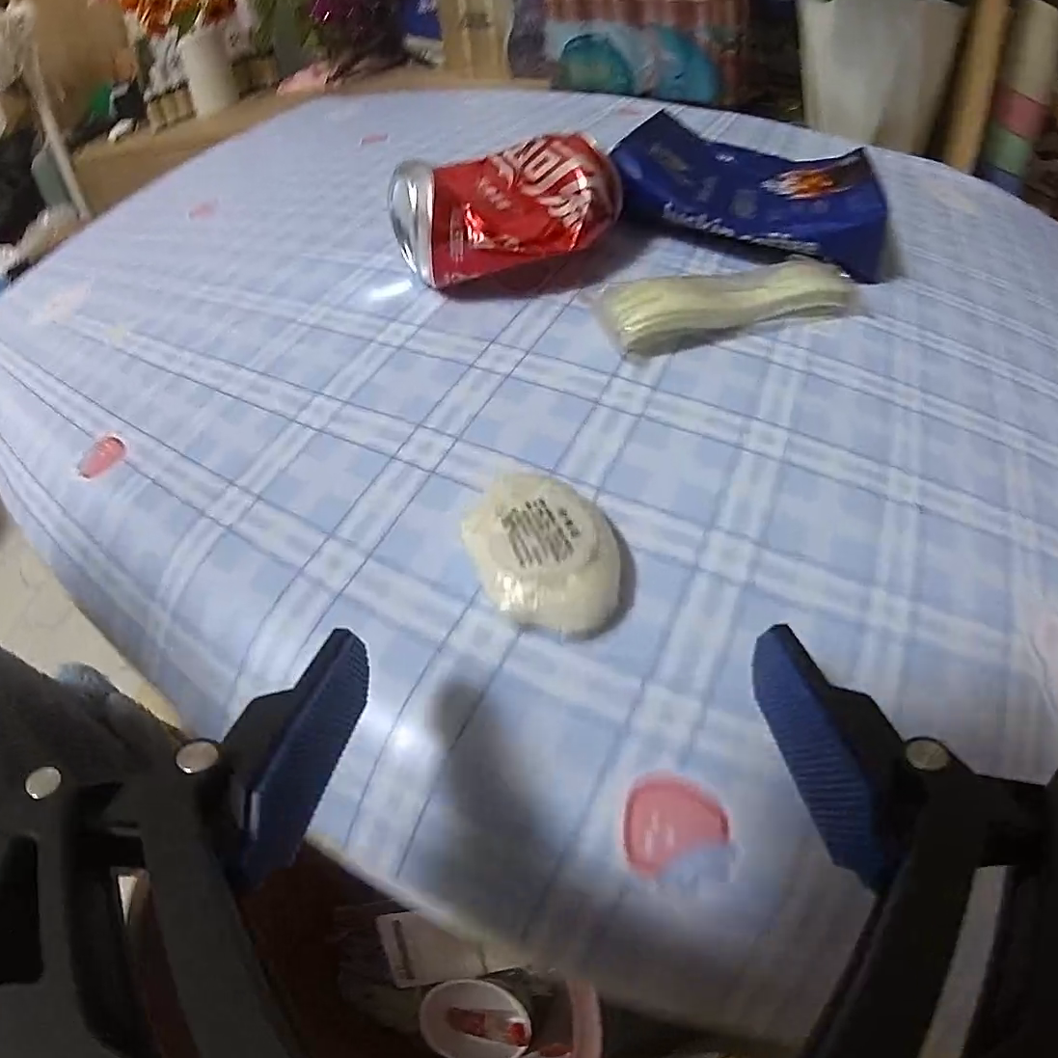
Prompt: If the gripper drifted off the white round packet at (545, 555) and ended up over the dark blue packet at (757, 193), which way did it drift, right or left? Format: JSON
Response: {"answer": "right"}

Prompt: If air were blown at the dark blue packet at (757, 193) from the photo's middle outward, which way would the dark blue packet at (757, 193) be pushed, left or right? Format: JSON
Response: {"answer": "right"}

Prompt: Sweeping your gaze down the frame from its upper edge, which would you notice first, the dark blue packet at (757, 193) or the white round packet at (545, 555)? Format: JSON
Response: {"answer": "the dark blue packet"}

